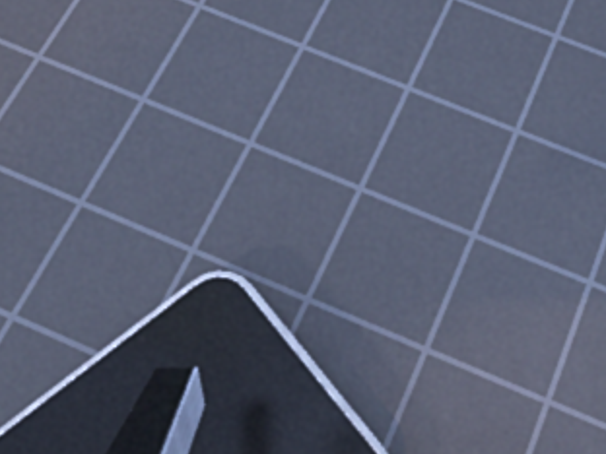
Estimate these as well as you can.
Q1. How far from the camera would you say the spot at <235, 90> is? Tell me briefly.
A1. Around 229 millimeters.

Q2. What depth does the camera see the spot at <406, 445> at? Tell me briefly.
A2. Maybe 193 millimeters.

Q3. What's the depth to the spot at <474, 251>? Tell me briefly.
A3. 206 millimeters from the camera.

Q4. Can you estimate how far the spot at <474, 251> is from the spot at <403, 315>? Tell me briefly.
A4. Straight line: 27 millimeters.

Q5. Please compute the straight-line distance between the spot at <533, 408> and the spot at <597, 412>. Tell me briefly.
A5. About 17 millimeters.

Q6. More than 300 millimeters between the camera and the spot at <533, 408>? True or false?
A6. false

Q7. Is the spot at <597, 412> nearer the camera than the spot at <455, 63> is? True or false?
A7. true

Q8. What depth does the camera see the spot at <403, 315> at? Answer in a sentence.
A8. It's about 203 millimeters away.

